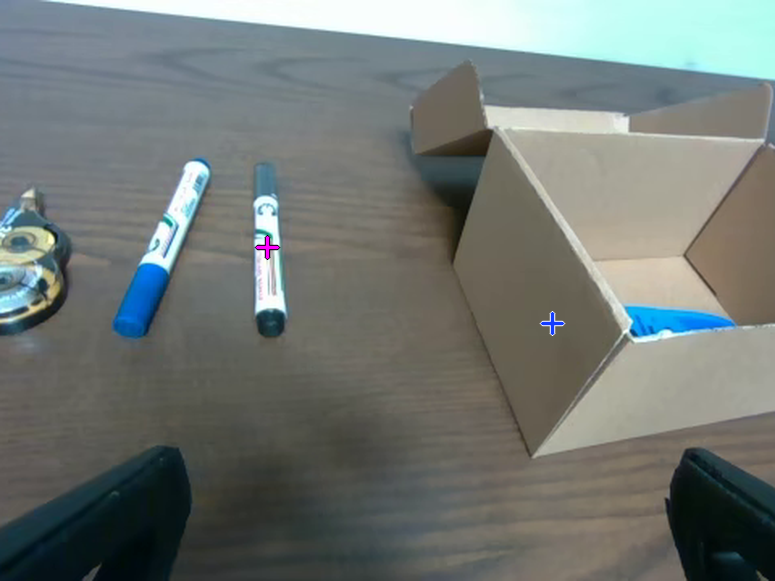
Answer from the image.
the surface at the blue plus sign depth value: 234 mm
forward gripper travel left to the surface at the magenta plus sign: 202 mm
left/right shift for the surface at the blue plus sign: Right: 58 mm
